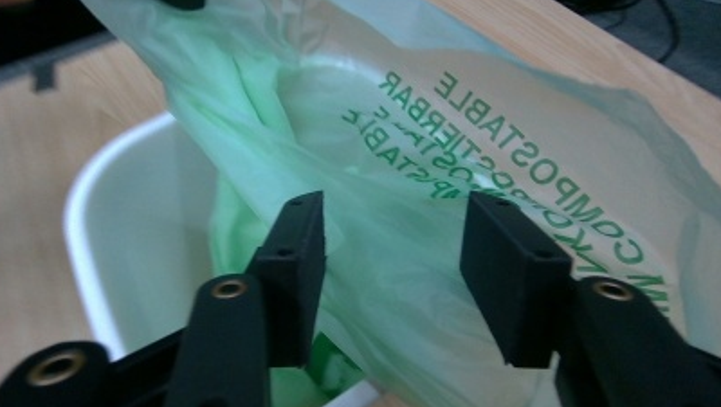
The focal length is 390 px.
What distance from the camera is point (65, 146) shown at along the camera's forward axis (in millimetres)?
348

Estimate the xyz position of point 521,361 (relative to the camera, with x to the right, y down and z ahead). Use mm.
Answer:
(31, 31, 76)

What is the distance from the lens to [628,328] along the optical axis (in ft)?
0.196

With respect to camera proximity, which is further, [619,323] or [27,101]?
[27,101]

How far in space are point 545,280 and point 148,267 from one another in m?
0.149

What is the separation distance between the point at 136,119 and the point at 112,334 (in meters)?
0.321

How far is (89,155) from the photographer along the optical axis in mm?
342

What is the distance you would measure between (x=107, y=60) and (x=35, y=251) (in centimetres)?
22.2

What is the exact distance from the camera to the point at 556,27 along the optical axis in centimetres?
41.9

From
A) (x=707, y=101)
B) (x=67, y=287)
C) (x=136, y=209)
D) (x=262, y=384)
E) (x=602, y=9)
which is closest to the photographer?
(x=262, y=384)

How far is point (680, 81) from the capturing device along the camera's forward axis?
373mm

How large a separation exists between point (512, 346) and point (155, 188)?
14.5 cm

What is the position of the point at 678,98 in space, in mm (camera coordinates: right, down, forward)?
(292, -97, 362)

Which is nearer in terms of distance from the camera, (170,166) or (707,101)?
(170,166)

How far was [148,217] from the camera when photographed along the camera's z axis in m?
0.160

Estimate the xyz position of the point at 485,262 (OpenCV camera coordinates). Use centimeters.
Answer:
(2.8, 1.3, 8.8)

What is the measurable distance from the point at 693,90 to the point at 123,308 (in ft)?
1.559

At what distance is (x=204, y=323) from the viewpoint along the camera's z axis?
0.059 metres

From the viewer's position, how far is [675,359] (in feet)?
0.175

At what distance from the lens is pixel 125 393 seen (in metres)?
0.060

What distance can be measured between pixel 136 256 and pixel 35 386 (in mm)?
109

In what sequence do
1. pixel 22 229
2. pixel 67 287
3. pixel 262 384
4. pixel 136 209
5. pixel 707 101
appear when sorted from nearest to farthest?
1. pixel 262 384
2. pixel 136 209
3. pixel 67 287
4. pixel 22 229
5. pixel 707 101

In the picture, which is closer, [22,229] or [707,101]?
[22,229]
